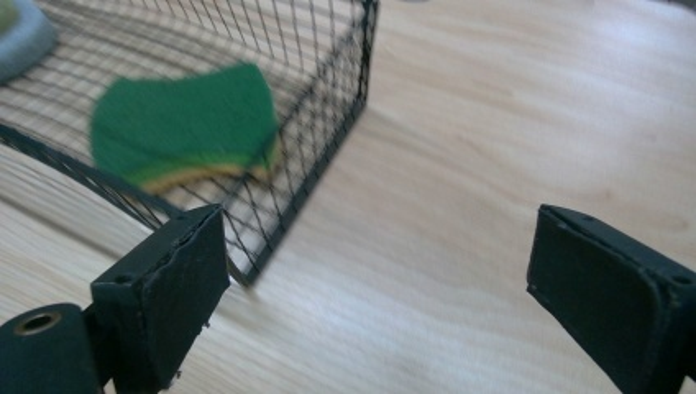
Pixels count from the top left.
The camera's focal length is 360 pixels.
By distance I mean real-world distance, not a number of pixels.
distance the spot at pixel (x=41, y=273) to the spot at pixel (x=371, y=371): 17.4 centimetres
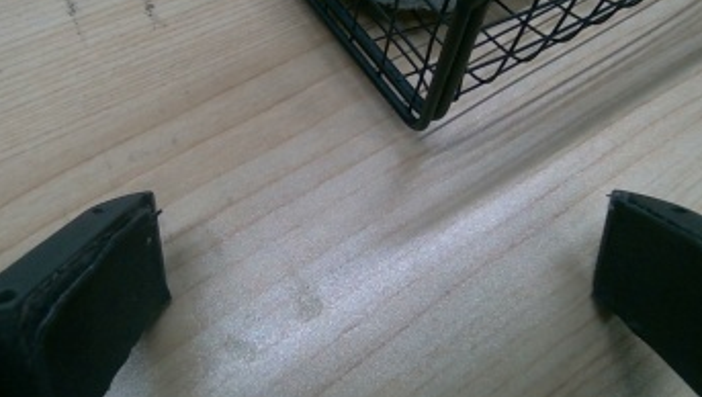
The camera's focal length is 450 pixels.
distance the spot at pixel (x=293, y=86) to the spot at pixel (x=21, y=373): 8.9 centimetres
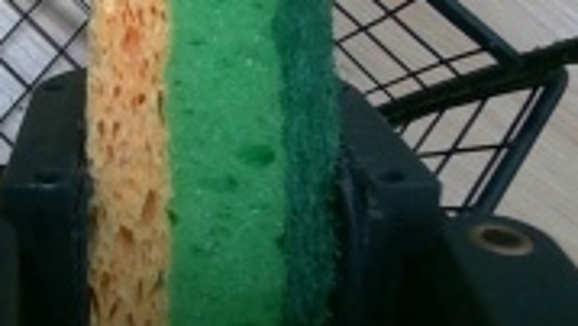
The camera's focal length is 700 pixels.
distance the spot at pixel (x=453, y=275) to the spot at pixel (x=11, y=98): 12.6 centimetres
